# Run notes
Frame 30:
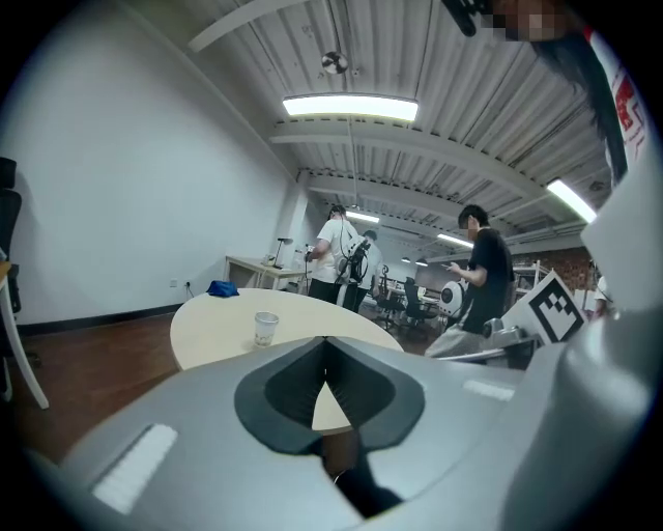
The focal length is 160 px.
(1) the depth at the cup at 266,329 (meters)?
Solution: The distance from the camera to the cup at 266,329 comes out to 0.41 m.
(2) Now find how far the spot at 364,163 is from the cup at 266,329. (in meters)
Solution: Between the cup at 266,329 and the spot at 364,163, the distance is 2.98 m.
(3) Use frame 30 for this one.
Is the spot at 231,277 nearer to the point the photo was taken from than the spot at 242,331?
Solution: No.
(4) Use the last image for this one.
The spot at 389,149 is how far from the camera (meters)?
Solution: The image puts the spot at 389,149 at a depth of 1.95 m.
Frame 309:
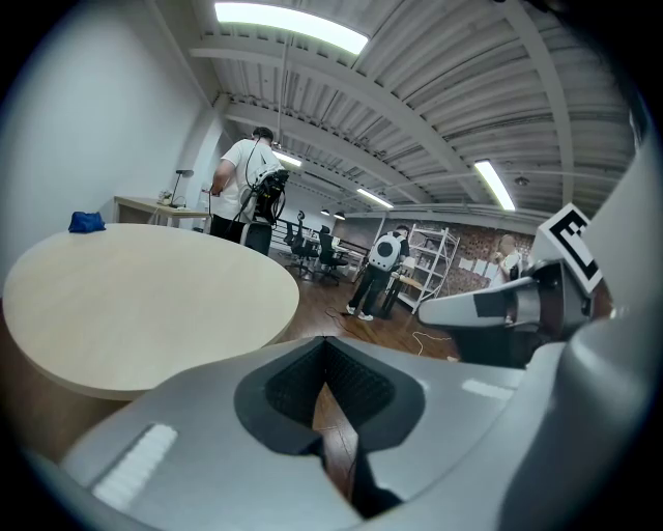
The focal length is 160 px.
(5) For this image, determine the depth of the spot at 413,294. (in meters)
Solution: From the look of it, the spot at 413,294 is 3.46 m from the camera.
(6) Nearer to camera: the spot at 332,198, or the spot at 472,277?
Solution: Between the spot at 472,277 and the spot at 332,198, the nearer to the camera turns out to be the spot at 472,277.
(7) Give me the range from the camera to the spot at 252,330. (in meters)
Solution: Looking through the camera, the spot at 252,330 is about 0.27 m away.
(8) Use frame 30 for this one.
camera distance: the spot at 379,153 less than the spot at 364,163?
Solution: Yes.
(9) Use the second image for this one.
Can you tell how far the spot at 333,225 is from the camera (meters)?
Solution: Seen from the camera, the spot at 333,225 lies at a depth of 5.12 m.
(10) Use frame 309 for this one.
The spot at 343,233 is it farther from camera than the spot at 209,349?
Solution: Yes.
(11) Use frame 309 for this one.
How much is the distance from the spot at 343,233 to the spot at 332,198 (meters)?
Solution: The vector from the spot at 343,233 to the spot at 332,198 has a length of 1.18 m.
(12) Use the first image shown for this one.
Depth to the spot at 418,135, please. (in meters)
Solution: The distance from the camera to the spot at 418,135 comes out to 1.43 m.
